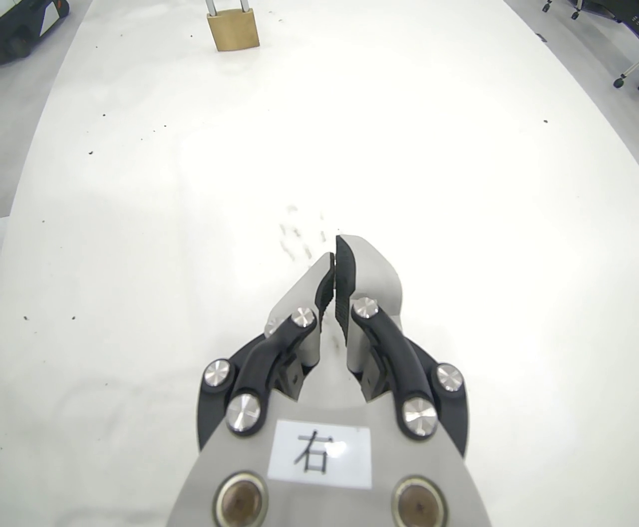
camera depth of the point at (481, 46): 26.1 cm
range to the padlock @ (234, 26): 22.1 cm
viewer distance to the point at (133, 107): 21.4 cm
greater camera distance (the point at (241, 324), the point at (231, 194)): the point at (231, 194)
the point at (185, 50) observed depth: 24.6 cm
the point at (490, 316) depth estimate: 14.9 cm
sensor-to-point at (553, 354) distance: 14.1 cm
